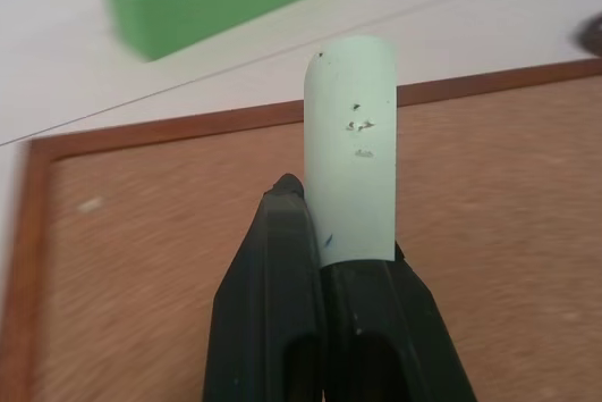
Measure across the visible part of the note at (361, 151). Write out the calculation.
Actual span ~ 1.6 cm
Edges: (304, 151), (396, 151)
Apparent span = 396 - 304 = 92 px
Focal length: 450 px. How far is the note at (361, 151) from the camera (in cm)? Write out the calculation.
Depth = focal length * actual span / apparent span = 450 * 1.6 / 92 = 7.8 cm
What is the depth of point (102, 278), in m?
0.171
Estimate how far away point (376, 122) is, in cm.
7.8
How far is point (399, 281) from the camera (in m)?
0.066
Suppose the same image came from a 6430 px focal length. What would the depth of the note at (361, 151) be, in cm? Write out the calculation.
Depth = focal length * actual span / apparent span = 6430 * 1.6 / 92 = 111.8 cm
